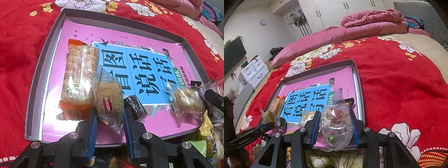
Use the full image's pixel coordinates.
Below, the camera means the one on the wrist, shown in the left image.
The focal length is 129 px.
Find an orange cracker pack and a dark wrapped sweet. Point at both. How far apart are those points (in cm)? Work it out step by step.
Orange cracker pack: at (78, 81), depth ≈ 13.1 cm
Dark wrapped sweet: at (134, 106), depth ≈ 14.0 cm
Offset in the image plane ≈ 6.7 cm
Depth offset = 14.0 - 13.1 = 0.9 cm
Straight-line distance = sqrt(offset in the image plane^2 + depth offset^2) = sqrt(6.7^2 + 0.9^2) = 6.8 cm
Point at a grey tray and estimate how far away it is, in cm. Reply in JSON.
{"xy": [36, 81], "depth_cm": 11.7}
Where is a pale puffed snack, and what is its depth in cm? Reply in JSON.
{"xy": [187, 99], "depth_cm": 16.6}
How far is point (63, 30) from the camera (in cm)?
20.3
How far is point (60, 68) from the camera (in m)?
0.16
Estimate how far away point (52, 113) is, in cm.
12.6
